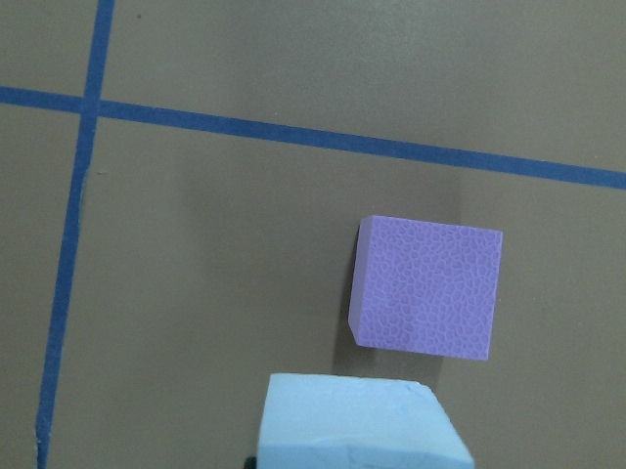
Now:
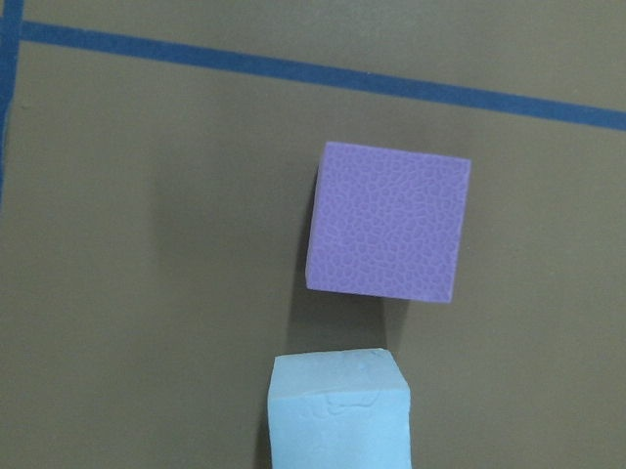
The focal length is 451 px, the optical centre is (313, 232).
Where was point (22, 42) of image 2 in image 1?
[99, 118]
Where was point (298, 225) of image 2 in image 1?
[341, 279]
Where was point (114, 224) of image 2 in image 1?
[176, 278]
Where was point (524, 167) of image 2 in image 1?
[550, 226]
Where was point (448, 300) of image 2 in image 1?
[485, 357]
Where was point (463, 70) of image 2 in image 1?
[491, 139]
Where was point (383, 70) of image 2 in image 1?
[418, 140]
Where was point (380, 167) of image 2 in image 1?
[422, 237]
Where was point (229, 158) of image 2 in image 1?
[279, 219]
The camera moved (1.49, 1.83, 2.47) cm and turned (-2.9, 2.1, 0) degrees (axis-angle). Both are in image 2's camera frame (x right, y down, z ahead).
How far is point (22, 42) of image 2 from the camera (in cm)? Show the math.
Same point in image 1: (99, 118)
Lens distortion: small
Without the rotation = (99, 118) rotated by (2.9, -2.1, 0) degrees = (75, 91)
Shift in x = 75 - 22 = 53 px
Pixels from centre = 75 - 313 = -238 px
Depth = (focal length * move right - pixels from centre * move ahead) / shift = (451 * 1.49 - (-238) * 2.47) / 53 = (671.99 - (-587.86)) / 53 = 1259.85 / 53 = 23.8 cm
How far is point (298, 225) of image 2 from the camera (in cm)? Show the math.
Same point in image 1: (341, 279)
Lens distortion: small
Without the rotation = (341, 279) rotated by (2.9, -2.1, 0) degrees = (324, 256)
Shift in y = 256 - 225 = 31 px
Pixels from centre = 256 - 232 = 24 px
Depth = (focal length * move down - pixels from centre * move ahead) / shift = (451 * 1.83 - 24 * 2.47) / 31 = (825.33 - 59.28) / 31 = 766.05 / 31 = 24.7 cm
